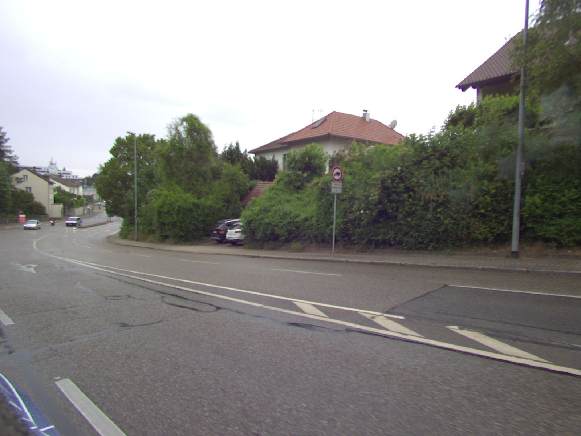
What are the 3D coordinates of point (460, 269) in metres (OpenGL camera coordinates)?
(5.17, -1.50, -10.78)

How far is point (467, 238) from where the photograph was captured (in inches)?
492

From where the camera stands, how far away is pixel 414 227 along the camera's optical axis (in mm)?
13642

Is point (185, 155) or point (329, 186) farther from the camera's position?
point (185, 155)

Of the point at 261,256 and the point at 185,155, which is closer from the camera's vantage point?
the point at 261,256

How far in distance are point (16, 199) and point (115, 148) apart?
143 ft

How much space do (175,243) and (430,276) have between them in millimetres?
22675

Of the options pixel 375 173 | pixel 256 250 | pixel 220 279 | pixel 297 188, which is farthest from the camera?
pixel 297 188

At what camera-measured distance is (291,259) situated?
16.0 metres

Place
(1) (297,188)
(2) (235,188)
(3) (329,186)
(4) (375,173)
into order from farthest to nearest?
1. (2) (235,188)
2. (1) (297,188)
3. (3) (329,186)
4. (4) (375,173)

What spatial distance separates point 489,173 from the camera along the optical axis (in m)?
11.6

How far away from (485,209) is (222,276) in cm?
897

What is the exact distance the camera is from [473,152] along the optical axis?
45.4 ft

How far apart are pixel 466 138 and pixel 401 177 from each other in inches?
120

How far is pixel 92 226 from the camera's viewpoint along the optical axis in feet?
240

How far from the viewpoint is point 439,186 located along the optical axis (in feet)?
43.1

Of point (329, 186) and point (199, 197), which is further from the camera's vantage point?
point (199, 197)

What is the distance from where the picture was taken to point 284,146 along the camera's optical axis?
34.8 m

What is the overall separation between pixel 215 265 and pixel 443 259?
339 inches

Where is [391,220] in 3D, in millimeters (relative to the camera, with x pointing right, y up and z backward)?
(4153, -105, -14772)

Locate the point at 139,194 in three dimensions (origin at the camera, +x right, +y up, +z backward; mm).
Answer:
(-15314, 2305, -37553)

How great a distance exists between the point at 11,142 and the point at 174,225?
68.6 m

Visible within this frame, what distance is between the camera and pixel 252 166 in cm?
3623
